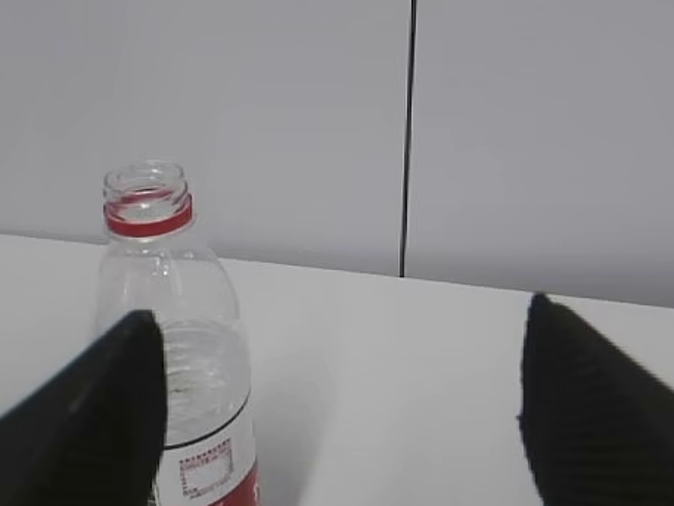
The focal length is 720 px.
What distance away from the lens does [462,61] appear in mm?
517

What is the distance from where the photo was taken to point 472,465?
43.7 cm

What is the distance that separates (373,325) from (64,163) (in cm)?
30.9

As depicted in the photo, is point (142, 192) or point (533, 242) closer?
point (142, 192)

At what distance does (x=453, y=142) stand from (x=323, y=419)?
23.0 cm

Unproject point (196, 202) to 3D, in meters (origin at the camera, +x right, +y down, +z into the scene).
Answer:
(-0.122, -0.044, 0.631)

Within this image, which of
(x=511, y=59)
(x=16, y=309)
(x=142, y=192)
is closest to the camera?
(x=142, y=192)

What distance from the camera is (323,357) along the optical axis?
0.522 meters

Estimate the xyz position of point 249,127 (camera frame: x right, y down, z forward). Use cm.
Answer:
(-7.0, -10.1, 58.0)

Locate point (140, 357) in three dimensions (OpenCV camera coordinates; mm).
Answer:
(-28, 15, 106)

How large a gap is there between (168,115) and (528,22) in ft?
0.958

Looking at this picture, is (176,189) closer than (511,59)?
Yes

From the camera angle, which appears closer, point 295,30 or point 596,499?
point 596,499

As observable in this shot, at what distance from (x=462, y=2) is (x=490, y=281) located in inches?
9.32

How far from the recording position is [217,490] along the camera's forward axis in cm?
31.0

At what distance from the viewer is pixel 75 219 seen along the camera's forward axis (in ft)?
2.183

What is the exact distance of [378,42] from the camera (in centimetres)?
52.1

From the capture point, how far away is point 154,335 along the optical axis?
0.364ft

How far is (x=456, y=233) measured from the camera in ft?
1.955

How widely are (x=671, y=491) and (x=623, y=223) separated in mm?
529

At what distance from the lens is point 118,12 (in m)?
0.550

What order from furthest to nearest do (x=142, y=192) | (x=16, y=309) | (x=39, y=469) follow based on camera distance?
(x=16, y=309) → (x=142, y=192) → (x=39, y=469)

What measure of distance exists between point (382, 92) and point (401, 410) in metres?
0.233
